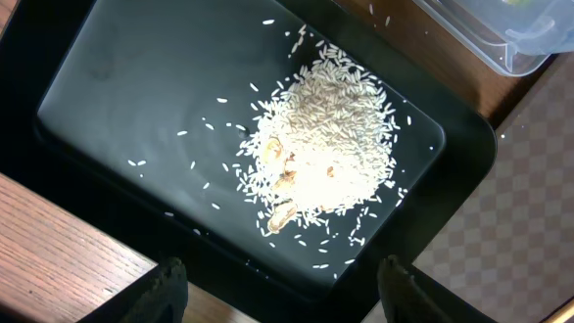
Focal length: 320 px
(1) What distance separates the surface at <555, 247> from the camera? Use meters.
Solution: 0.250m
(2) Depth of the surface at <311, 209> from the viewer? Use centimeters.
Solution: 23.1cm
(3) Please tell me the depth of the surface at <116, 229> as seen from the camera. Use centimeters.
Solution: 20.0cm
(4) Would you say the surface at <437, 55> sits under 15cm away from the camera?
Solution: No
